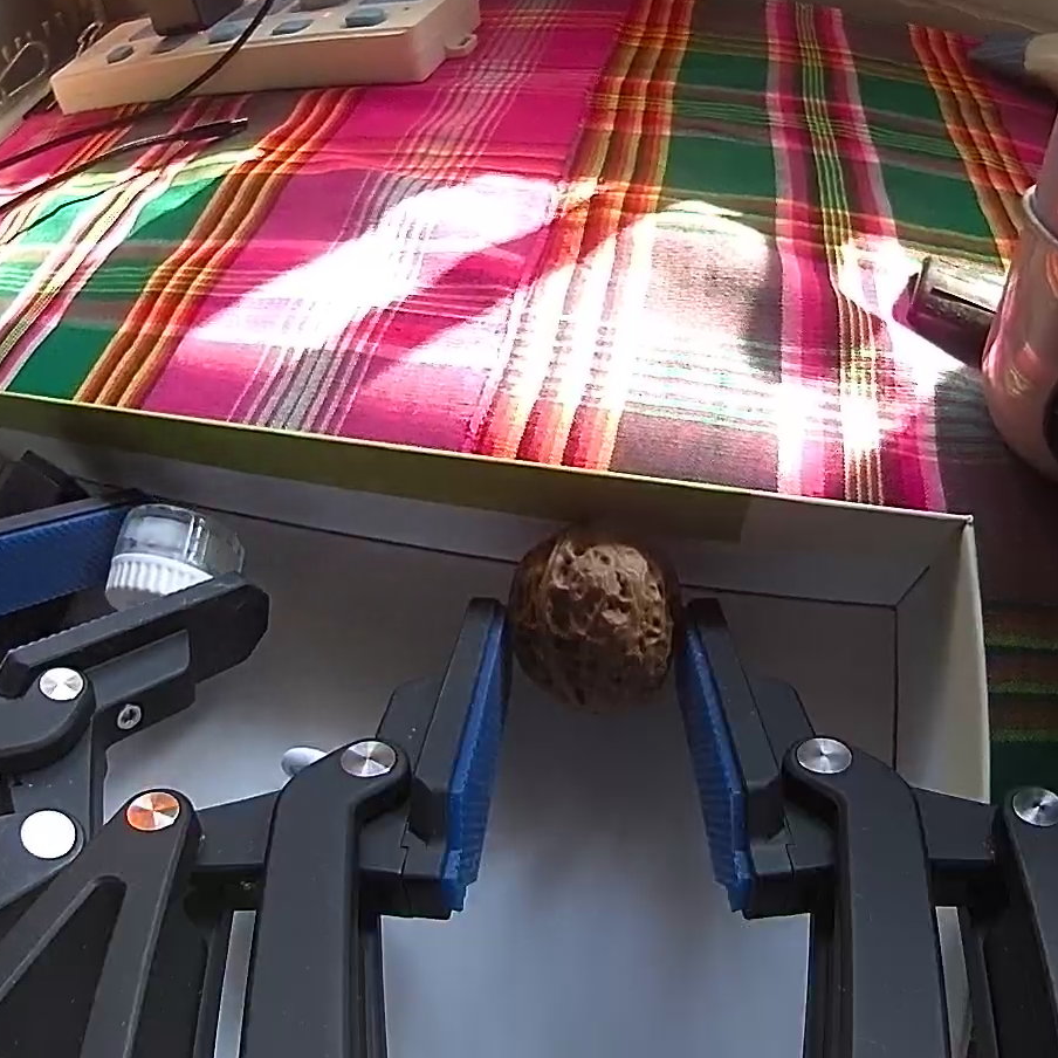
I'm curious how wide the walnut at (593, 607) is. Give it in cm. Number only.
2.7

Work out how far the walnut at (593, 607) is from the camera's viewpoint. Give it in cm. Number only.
10.5

